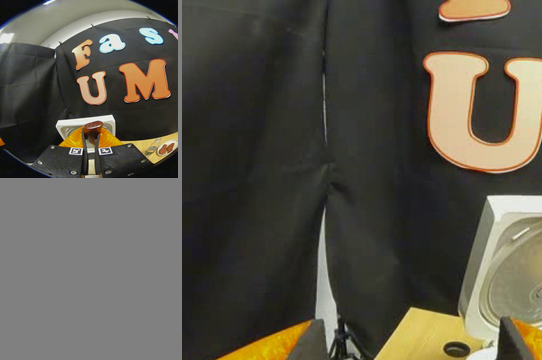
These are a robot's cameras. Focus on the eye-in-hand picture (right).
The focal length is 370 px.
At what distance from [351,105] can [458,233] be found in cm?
48.2

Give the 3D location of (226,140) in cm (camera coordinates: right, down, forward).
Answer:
(-27.6, -9.0, 70.4)

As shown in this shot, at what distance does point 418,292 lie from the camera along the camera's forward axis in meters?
1.020

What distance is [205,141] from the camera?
653mm

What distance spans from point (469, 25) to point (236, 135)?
2.031 feet

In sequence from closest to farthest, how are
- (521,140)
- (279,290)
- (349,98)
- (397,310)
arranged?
(521,140), (279,290), (349,98), (397,310)

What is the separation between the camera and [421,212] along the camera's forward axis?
0.962 m

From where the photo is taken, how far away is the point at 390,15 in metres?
0.914

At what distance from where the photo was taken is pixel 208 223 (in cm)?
67.7

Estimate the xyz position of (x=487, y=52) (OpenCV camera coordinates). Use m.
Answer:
(0.292, -0.349, 0.785)

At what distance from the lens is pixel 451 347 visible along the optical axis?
2.279 ft

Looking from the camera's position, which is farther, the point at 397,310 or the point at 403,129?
the point at 397,310

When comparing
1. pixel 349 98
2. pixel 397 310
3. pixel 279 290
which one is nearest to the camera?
pixel 279 290

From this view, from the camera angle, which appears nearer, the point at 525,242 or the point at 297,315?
the point at 525,242

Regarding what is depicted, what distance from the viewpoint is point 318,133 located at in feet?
3.303

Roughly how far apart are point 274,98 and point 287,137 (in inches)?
4.64

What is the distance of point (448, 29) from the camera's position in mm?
828

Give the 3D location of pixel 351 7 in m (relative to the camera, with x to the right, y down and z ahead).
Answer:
(-0.044, -0.554, 0.934)

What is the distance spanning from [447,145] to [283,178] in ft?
1.354

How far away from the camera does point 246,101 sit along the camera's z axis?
744mm

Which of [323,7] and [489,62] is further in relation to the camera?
[323,7]

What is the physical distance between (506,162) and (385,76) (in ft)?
1.357

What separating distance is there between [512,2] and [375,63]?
40.6cm
